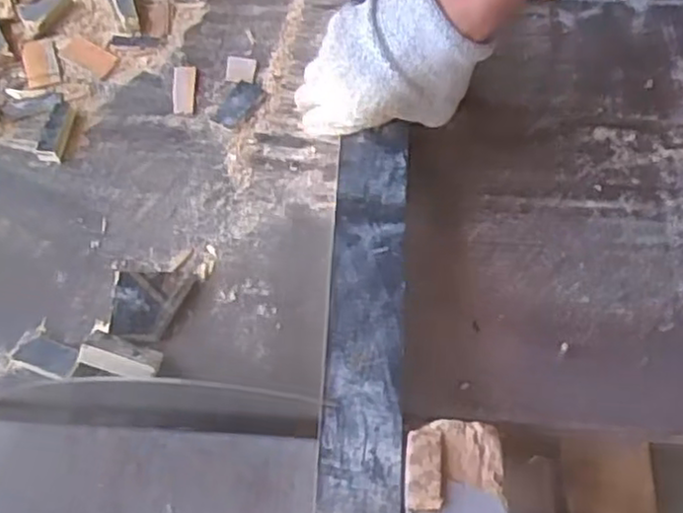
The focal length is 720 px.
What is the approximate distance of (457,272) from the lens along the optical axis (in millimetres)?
515

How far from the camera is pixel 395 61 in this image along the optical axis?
45.9 cm

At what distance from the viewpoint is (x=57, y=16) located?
0.601 metres

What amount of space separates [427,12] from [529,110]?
17.0 centimetres

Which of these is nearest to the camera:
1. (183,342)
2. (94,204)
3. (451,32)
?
(451,32)

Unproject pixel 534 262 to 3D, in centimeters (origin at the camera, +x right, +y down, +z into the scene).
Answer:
(13.9, 0.5, 52.3)

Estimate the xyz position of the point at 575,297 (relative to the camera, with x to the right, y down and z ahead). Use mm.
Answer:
(165, 29, 510)

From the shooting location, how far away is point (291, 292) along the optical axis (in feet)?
1.659

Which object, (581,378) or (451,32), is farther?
(581,378)

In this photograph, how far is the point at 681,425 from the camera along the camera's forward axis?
1.548 ft

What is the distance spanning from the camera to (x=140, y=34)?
60.2 cm

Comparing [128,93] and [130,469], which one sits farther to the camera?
[128,93]

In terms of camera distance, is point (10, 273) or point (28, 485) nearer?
point (28, 485)

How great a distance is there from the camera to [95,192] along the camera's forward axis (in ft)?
1.765

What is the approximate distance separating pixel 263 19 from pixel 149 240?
0.745 ft

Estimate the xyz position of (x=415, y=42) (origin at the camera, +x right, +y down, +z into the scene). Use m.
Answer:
(0.046, -0.134, 0.456)

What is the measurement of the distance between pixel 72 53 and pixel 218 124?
14.0 cm

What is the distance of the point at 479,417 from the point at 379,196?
0.159 metres

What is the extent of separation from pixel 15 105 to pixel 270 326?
10.81 inches

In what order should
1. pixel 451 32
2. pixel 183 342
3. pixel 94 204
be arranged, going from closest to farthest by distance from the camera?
pixel 451 32, pixel 183 342, pixel 94 204

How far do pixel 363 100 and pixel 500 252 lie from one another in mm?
152

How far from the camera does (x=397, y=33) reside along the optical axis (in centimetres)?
46.0

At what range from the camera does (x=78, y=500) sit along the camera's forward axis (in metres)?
0.440
